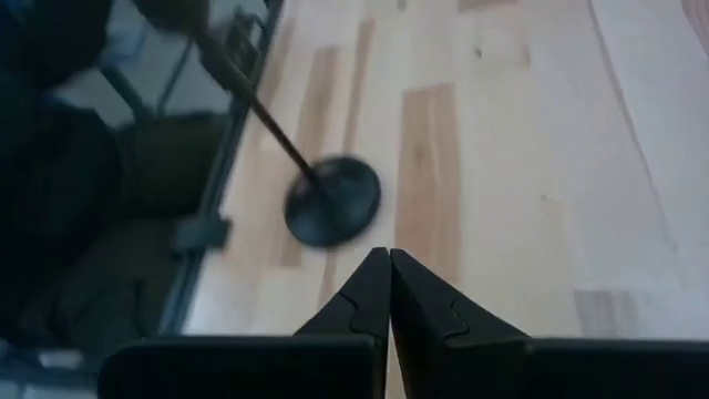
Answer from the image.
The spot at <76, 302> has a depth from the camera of 21.5 in.
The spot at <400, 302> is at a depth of 3.3 in.
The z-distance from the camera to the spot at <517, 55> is 9.7 in.
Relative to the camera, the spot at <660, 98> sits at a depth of 7.8 in.
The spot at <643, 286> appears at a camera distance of 6.2 in.
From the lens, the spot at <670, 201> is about 6.7 in away.
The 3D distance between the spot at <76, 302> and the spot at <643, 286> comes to 27.1 in.
